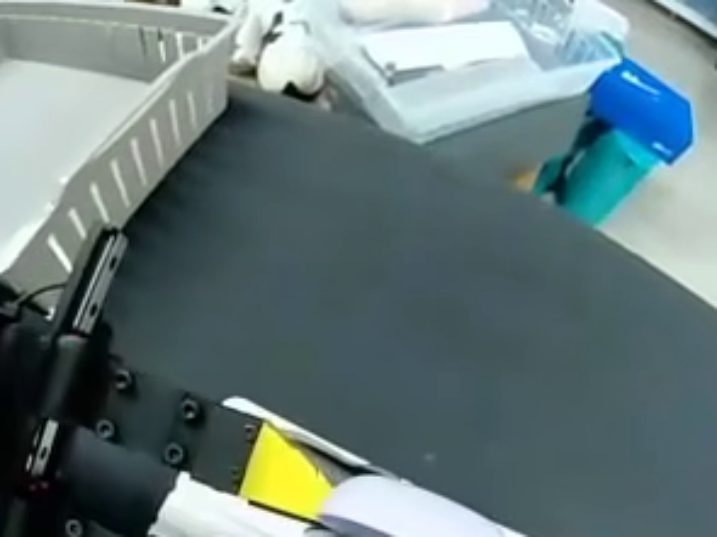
What's the range from the camera to the spot at (115, 280)? In centimetres, please. Digits only.

30.6

Find the depth of the spot at (71, 229). In centimetres, please. Digits only.

27.1

please estimate depth for the spot at (518, 470)
In centimetres, please. Digits only.

26.1

quick q: the spot at (460, 108) under 82 cm from the cam? (Y/N)

Y

